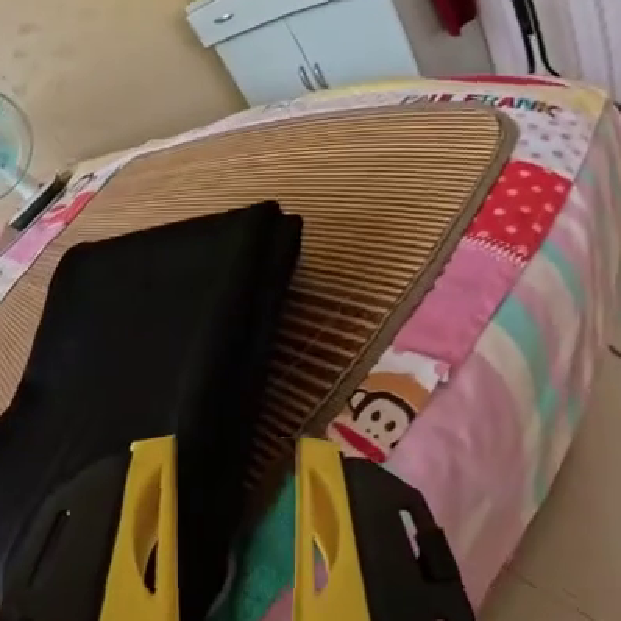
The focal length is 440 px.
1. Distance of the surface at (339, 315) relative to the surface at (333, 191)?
17.8 cm
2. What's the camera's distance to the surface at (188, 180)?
68.5 cm
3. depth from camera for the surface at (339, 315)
33.0 cm
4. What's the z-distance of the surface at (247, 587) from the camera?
21.2 cm
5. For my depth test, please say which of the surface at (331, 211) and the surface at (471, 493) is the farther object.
the surface at (331, 211)
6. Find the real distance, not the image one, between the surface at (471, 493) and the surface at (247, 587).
14.3 cm
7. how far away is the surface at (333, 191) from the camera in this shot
45.7 cm
